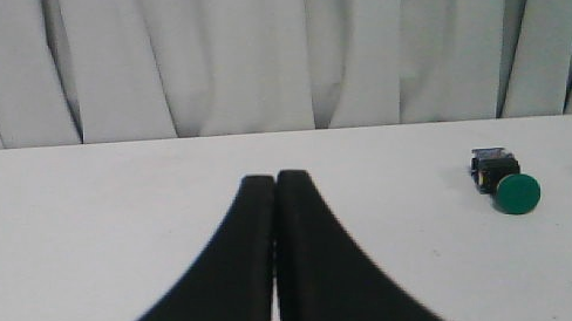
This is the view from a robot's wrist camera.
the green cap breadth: 4 cm
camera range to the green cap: 51 cm
